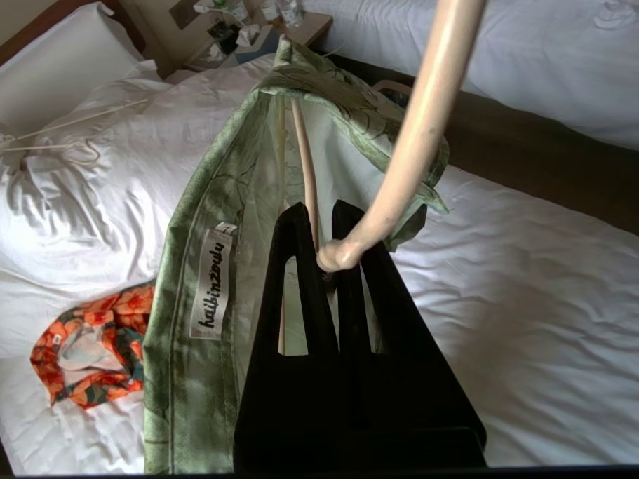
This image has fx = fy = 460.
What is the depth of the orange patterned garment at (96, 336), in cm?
104.9
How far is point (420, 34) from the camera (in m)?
1.479
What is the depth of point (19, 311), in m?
1.108
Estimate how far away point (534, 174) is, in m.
1.625
